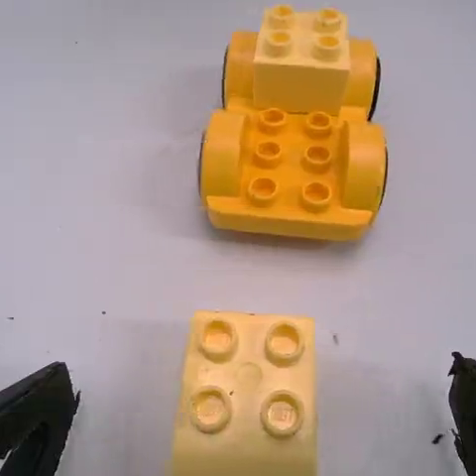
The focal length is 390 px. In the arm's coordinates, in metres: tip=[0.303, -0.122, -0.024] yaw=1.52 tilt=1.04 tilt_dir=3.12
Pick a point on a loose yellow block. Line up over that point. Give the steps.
Loose yellow block: at (247, 447)
Going straight down, the gripper lands at: (262, 382)
Offset right in the image ≈ -0.003 m
Offset up in the image ≈ -0.015 m
Image right, in the arm's axes = (cos(yaw), sin(yaw)) = (cos(1.52), sin(1.52)) = (0.051, 0.999)
Image up, in the arm's axes = (-sin(yaw), cos(yaw)) = (-0.999, 0.051)
Move = offset right · image right + offset up · image up = -0.003 · (0.051, 0.999) + (-0.015) · (-0.999, 0.051) = (0.015, -0.004) m
Target = tip + move = (0.303, -0.122) + (0.015, -0.004) = (0.318, -0.126) m
Distance to move = √(0.015² + (-0.004)²) = 0.016 m
Lined up before the move (within 0.02 m)? 0.016 < 0.02, so yes
